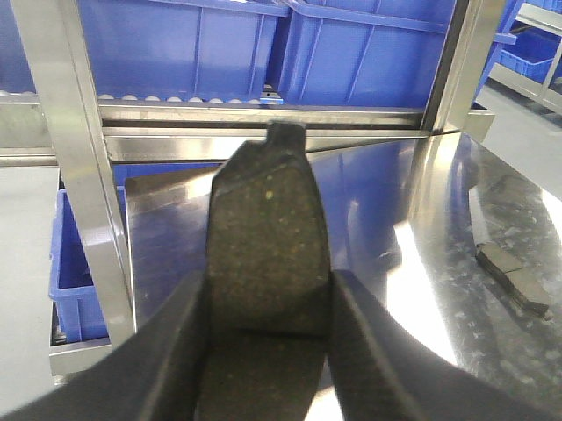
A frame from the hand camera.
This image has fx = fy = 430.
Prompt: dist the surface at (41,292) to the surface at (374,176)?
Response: 104.7 cm

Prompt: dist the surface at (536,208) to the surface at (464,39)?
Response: 29.3 cm

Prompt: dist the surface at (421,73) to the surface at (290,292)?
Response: 81.9 cm

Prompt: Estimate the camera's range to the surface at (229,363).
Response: 11.5 cm

